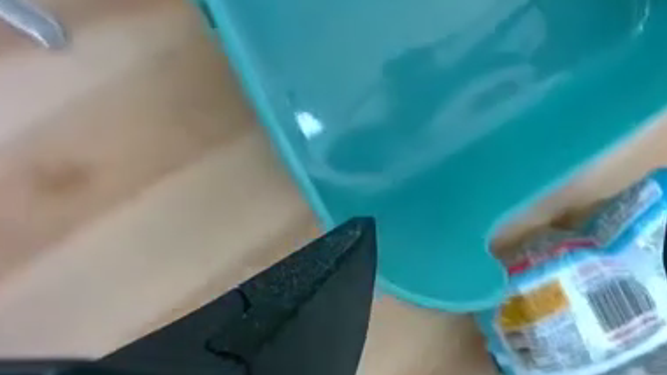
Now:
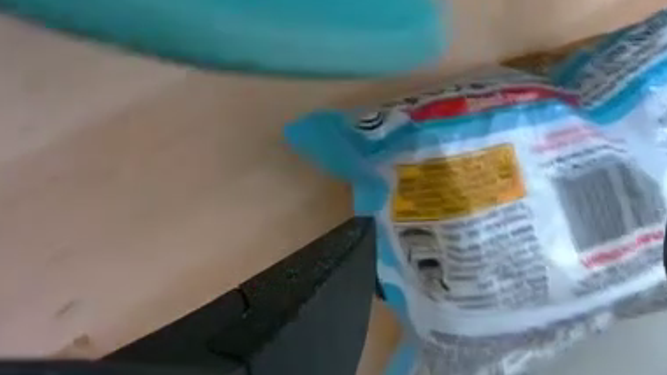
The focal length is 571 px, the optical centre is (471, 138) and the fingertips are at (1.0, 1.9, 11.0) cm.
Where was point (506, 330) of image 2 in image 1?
out of view
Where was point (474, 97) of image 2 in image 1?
[533, 256]
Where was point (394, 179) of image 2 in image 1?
[498, 307]
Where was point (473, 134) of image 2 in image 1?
[534, 277]
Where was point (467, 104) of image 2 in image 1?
[530, 261]
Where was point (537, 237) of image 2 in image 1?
[579, 328]
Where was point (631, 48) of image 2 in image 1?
[622, 206]
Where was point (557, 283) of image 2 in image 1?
[594, 352]
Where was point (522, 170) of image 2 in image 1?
[565, 292]
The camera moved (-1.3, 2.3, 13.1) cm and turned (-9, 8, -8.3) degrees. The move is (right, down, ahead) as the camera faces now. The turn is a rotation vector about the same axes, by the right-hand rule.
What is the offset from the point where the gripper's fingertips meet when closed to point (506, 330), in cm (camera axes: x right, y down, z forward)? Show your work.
Same point in image 1: out of view, so can't triangulate
Estimated depth ≈ 14.2 cm
Right of the camera = (x - centre x) × depth / focal length = (506 - 471) × 14.2 / 571 = 0.9 cm
Down from the camera = (y - centre y) × depth / focal length = (330 - 138) × 14.2 / 571 = 4.8 cm
Offset = (right, down, depth) - fingertips = (0.9, 4.8, 14.2) - (1.0, 1.9, 11.0) = (-0.1, 2.9, 3.2) cm
Between the fingers? no
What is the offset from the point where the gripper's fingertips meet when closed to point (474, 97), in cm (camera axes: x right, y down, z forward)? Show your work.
Same point in image 1: (533, 256)
Lens distortion: small
With the camera's turn undone = (533, 256) rotated by (9, -8, 8.3) degrees = (442, 166)
Disparity in y = 166 - 97 = 69 px
Pixels from centre = 166 - 138 = 28 px
Depth = (focal length × move down - pixels from centre × move ahead) / disparity = (571 × 2.3 - 28 × 13.1) / 69 = (1313.3 - 366.8) / 69 = 946.5 / 69 = 13.7 cm
Right of the camera = (x - centre x) × depth / focal length = (474 - 471) × 13.7 / 571 = 0.1 cm
Down from the camera = (y - centre y) × depth / focal length = (97 - 138) × 13.7 / 571 = -1.0 cm
Offset = (right, down, depth) - fingertips = (0.1, -1.0, 13.7) - (1.0, 1.9, 11.0) = (-0.9, -2.9, 2.7) cm
Between the fingers? no
